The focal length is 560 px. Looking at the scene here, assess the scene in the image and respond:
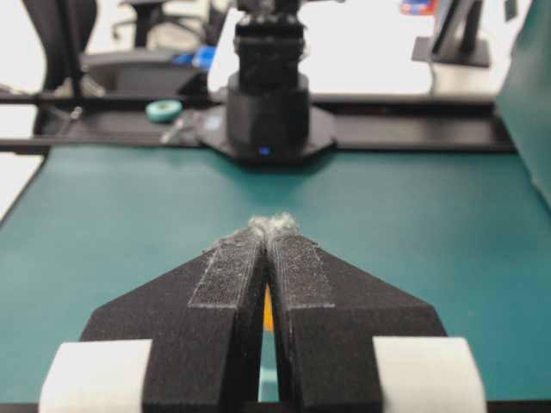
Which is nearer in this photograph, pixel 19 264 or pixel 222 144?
pixel 19 264

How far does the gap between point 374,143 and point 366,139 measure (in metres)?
0.018

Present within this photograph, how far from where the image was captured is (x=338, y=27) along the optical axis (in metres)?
1.439

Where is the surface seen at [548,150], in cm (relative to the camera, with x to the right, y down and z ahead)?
(34.8, -8.1, 70.3)

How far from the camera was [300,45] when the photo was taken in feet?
2.246

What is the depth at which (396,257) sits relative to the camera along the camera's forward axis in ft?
2.032

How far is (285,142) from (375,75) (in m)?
0.446

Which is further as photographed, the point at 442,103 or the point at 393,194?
the point at 442,103

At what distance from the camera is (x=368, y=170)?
2.582ft

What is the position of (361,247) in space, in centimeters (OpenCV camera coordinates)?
(10.1, 3.7, 63.3)

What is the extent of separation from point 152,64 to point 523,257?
0.846 metres

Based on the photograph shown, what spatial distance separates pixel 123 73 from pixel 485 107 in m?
0.700

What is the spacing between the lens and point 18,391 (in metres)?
0.454

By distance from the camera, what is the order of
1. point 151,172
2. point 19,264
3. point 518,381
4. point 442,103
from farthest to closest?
point 442,103, point 151,172, point 19,264, point 518,381

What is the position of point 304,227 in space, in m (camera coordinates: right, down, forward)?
(0.038, 0.016, 0.664)

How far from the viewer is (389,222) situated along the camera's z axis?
2.223 ft

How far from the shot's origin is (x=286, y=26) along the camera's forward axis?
0.671 meters

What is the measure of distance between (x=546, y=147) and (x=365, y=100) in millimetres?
326

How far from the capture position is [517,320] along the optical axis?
540mm

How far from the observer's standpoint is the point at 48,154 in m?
0.807

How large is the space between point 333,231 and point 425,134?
31.0 centimetres

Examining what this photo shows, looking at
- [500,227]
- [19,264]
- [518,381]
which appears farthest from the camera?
[500,227]

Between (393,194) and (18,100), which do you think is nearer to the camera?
(393,194)
